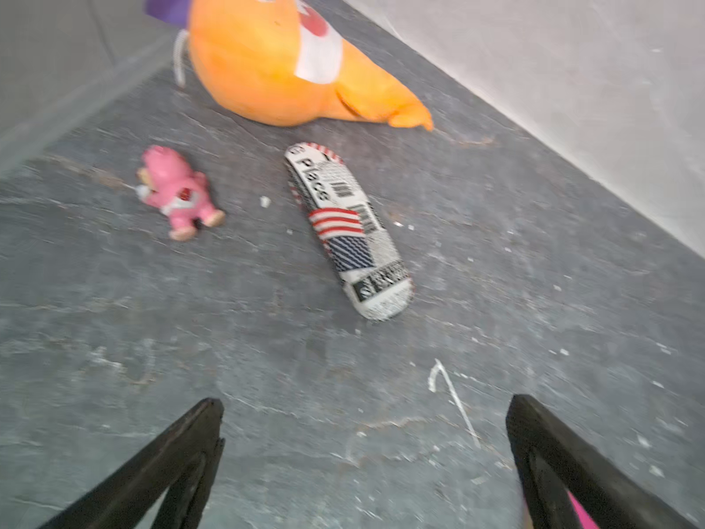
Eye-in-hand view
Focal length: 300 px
Operator: Along the hand's own axes, what displacement gets it to the small pink plush located at (178, 195)?
Robot: Left by 0.130 meters; up by 0.029 meters; forward by 0.138 meters
Operator: does the gripper's pointing line pass within 0.03 meters of the little newspaper-print roll located at (346, 229)
Robot: Yes
Operator: Suppose you drive the end effector forward by 0.064 meters. Would you still come up short of the little newspaper-print roll located at (346, 229)?
Robot: Yes
